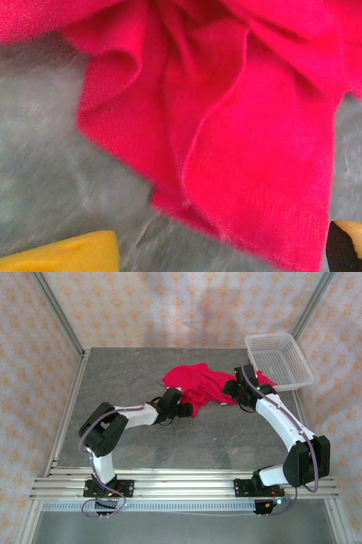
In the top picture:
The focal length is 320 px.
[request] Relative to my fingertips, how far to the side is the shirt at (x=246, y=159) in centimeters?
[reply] 0.9 cm to the right to line up with the shirt at (x=246, y=159).
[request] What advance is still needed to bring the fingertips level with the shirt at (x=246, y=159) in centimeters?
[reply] That'd be 3.0 cm.
